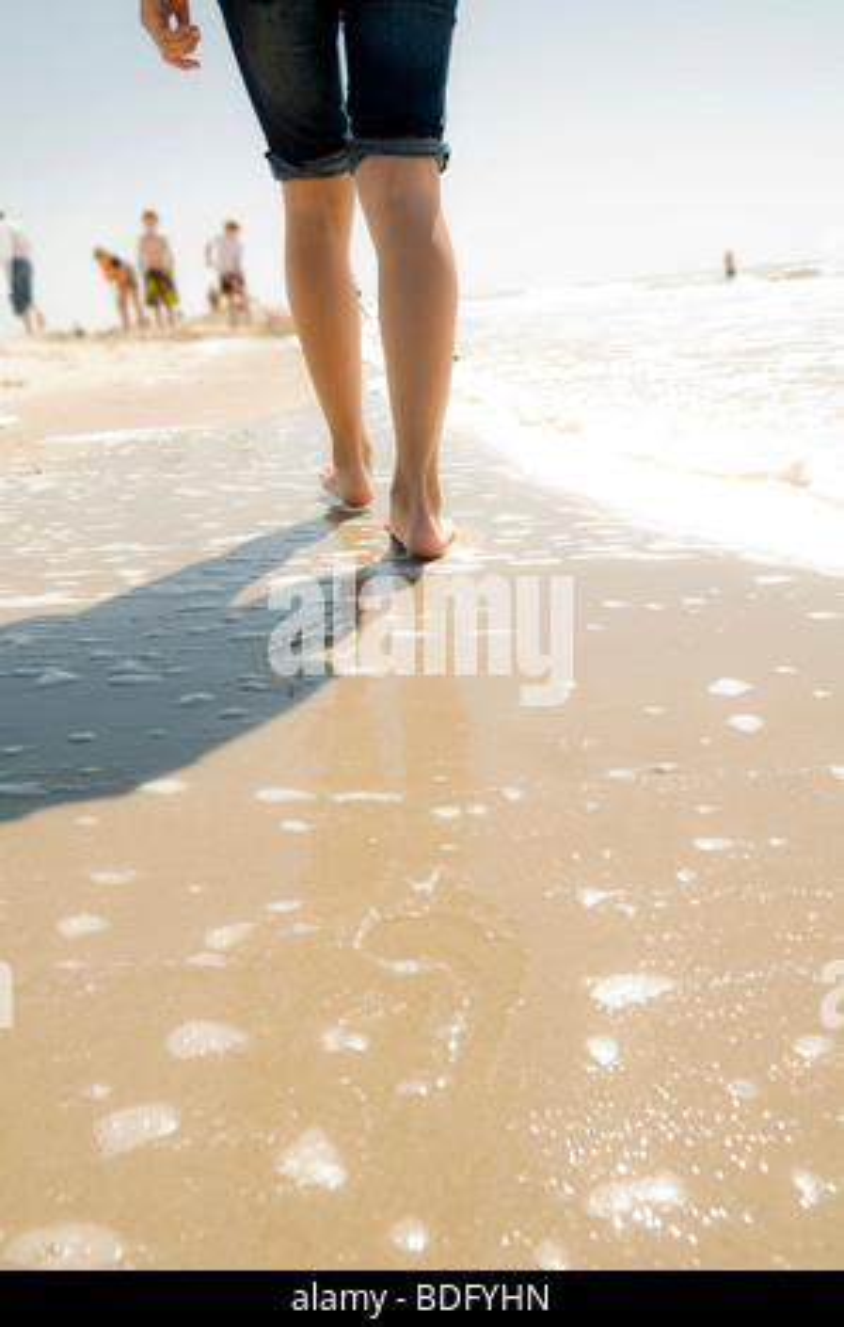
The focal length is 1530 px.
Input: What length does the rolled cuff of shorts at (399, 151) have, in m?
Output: 0.2
